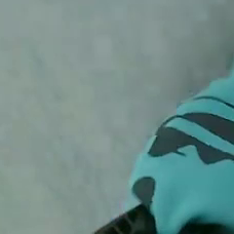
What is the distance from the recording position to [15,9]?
0.408m

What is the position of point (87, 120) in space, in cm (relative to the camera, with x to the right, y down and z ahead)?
(-2.2, 0.3, 35.8)

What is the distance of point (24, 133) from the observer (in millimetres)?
372

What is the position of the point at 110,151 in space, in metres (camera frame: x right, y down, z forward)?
(-0.005, 0.025, 0.345)

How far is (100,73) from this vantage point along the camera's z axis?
0.365m

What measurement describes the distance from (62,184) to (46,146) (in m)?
0.032

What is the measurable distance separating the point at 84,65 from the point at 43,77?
0.035 metres

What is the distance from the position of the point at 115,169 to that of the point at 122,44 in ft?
0.324

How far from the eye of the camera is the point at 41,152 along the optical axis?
1.189 feet

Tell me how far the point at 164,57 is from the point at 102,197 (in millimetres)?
114

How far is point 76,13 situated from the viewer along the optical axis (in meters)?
0.388

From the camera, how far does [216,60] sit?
0.338 meters

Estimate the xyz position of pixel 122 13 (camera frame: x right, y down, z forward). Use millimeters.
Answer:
(5, -82, 375)

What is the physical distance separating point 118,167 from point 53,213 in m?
0.058

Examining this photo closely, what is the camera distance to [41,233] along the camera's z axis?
34.4 centimetres

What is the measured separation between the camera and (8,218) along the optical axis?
1.167 feet

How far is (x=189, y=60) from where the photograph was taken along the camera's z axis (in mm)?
344
